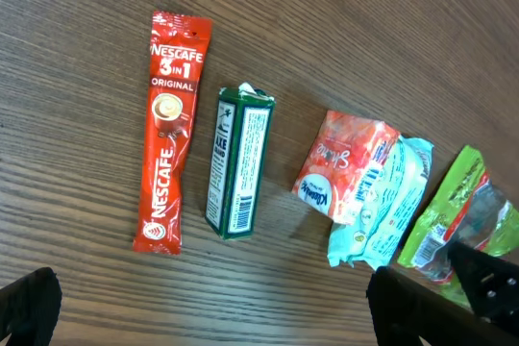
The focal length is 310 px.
Moving sideways, through which edge could the teal packet at column 383, row 210 leave the frame only after the longer trip: right or left? left
Were the two exactly the same model, which would appear bigger in this gripper's view, the red-orange packet at column 345, row 168 or the green snack packet at column 447, row 215? the red-orange packet
For a narrow frame that holds only half the photo, right or left, which half should go in so the teal packet at column 383, row 210 is included? right
Seen from the camera, does reaching the green snack packet at column 447, row 215 from its left put the hand between the red-orange packet at column 345, row 168 and the green snack packet at column 447, row 215? yes
To fix the centring error on the red-orange packet at column 345, row 168, should the camera be rotated right or left? right
Would a depth camera at this viewpoint give the red-orange packet at column 345, row 168 a greater depth reading than the green snack packet at column 447, row 215? no
